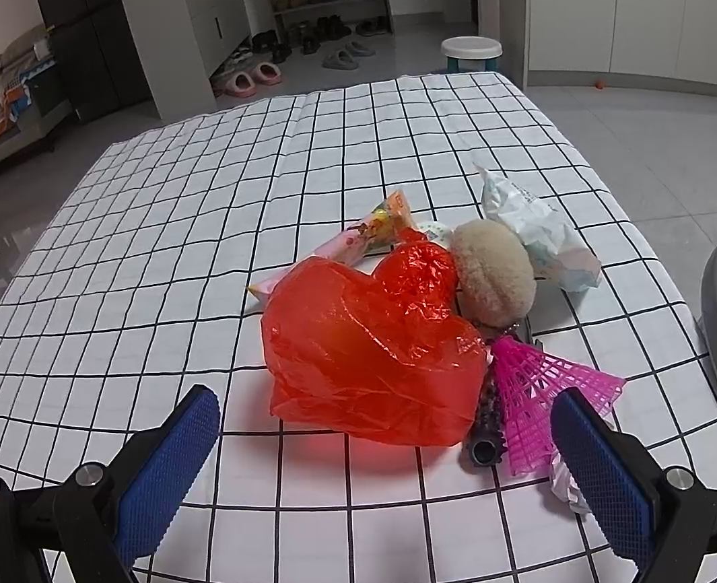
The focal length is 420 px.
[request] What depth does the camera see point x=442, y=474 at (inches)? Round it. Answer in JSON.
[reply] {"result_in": 8}
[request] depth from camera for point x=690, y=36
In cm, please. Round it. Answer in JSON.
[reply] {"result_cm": 119}
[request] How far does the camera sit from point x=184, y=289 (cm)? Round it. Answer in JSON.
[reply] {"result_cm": 33}
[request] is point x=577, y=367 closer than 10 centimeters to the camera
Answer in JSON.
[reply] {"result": false}
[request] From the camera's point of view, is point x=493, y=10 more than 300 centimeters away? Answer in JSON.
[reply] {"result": false}
